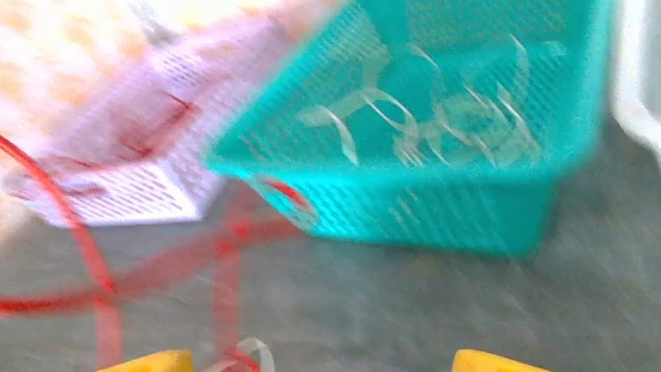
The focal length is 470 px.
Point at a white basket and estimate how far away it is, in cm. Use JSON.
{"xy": [109, 189], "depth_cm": 47.8}
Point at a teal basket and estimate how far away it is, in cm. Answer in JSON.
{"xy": [432, 117], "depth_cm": 46.3}
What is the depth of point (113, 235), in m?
0.523
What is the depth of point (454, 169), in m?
0.239
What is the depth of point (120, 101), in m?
0.690
